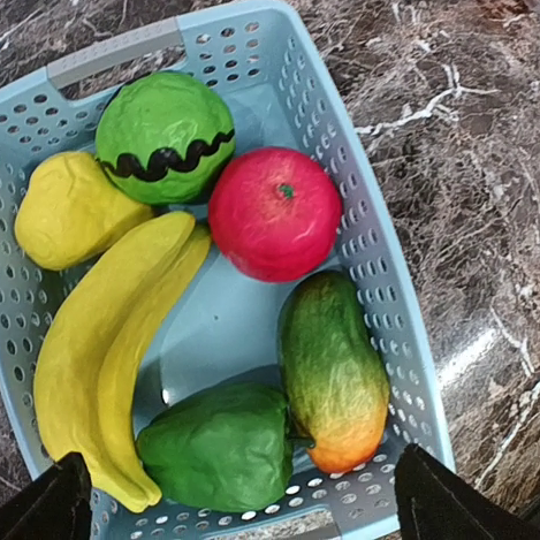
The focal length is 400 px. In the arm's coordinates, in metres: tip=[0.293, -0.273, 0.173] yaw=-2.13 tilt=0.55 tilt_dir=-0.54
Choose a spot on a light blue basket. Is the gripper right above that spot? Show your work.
Light blue basket: pixel (249, 50)
Spot straight below the gripper: (246, 398)
Gap right in the image ≈ 0.006 m
Gap up in the image ≈ 0.205 m
Image right, in the arm's axes = (cos(yaw), sin(yaw)) = (cos(-2.13), sin(-2.13)) = (-0.531, -0.848)
Image up, in the arm's axes = (-sin(yaw), cos(yaw)) = (0.848, -0.531)
Move = gap right × image right + gap up × image up = 0.006 × (-0.531, -0.848) + 0.205 × (0.848, -0.531) = (0.171, -0.114) m
Target = tip + move = (0.293, -0.273) + (0.171, -0.114) = (0.464, -0.387) m
Length of the move = √(0.171² + (-0.114)²) = 0.206 m
Lined up (within 0.02 m)? 0.206 ≥ 0.02, so no
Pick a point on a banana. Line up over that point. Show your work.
Banana: pixel (90, 318)
Spot straight below the gripper: (246, 398)
Gap right in the image ≈ -0.078 m
Gap up in the image ≈ 0.041 m
Image right, in the arm's axes = (cos(yaw), sin(yaw)) = (cos(-2.13), sin(-2.13)) = (-0.531, -0.848)
Image up, in the arm's axes = (-sin(yaw), cos(yaw)) = (0.848, -0.531)
Move = gap right × image right + gap up × image up = -0.078 × (-0.531, -0.848) + 0.041 × (0.848, -0.531) = (0.076, 0.044) m
Target = tip + move = (0.293, -0.273) + (0.076, 0.044) = (0.369, -0.229) m
Length of the move = √(0.076² + 0.044²) = 0.088 m
Lined up before the move (within 0.02 m)? 0.088 ≥ 0.02, so no
